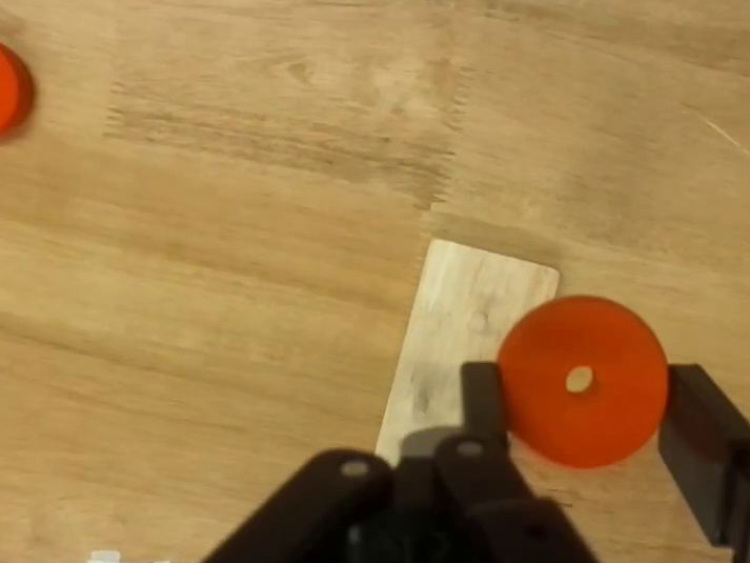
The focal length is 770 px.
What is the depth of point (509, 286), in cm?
30.8
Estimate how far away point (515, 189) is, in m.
0.310
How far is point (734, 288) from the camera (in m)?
0.322
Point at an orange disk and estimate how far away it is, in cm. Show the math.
Pixel: (585, 414)
Edge pixels: (571, 297), (599, 465)
Size in pixels = √((599 - 571)² + (465 - 297)²) = 170 px
Physical size ≈ 3.6 cm
Depth = focal length × physical size / size in pixels = 770 × 3.6 / 170 = 16.3 cm
